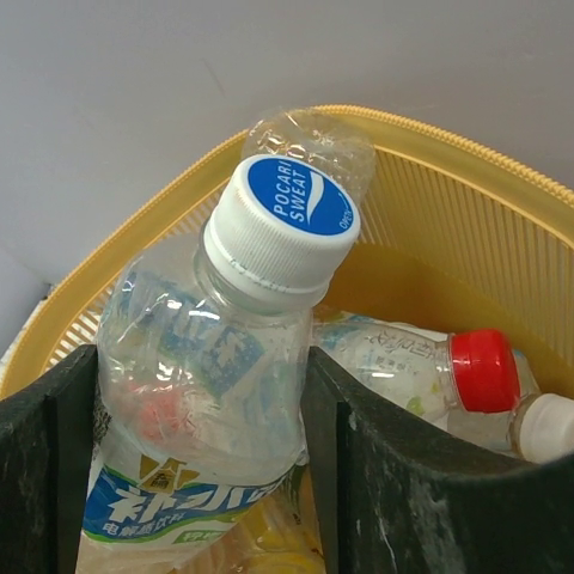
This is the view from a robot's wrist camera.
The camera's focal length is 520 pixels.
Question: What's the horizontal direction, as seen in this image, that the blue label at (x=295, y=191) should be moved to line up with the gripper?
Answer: Left.

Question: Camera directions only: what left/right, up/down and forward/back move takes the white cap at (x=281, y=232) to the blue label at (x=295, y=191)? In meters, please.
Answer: 0.005 metres to the right, 0.011 metres up, 0.009 metres forward.

